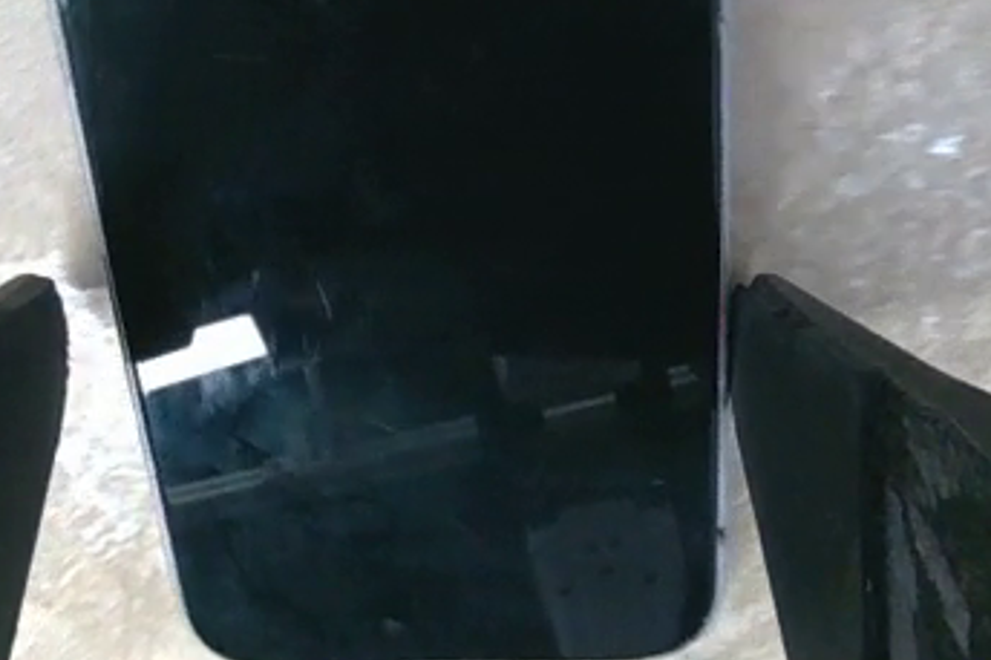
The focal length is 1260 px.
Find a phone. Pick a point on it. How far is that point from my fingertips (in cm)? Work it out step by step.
Where the fingertips would meet: pixel (395, 299), depth ≈ 15.0 cm
Phone: pixel (390, 36), depth ≈ 13.6 cm
Forward = object depth − fingertip depth = 13.6 − 15.0 = -1.4 cm
Right of the fingertips ≈ 0.0 cm
Down from the fingertips ≈ -3.0 cm
Distance = √(forward² + right² + down²) = √((-1.4)² + 0.0² + (-3.0)²) = 3.3 cm
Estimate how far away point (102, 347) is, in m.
0.16
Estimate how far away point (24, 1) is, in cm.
14.3
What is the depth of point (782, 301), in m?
0.13
